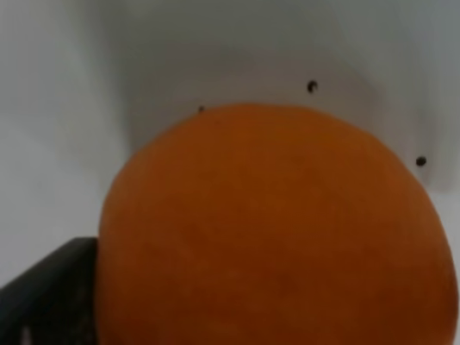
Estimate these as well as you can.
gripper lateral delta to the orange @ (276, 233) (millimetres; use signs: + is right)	-3
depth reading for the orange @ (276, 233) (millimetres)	102
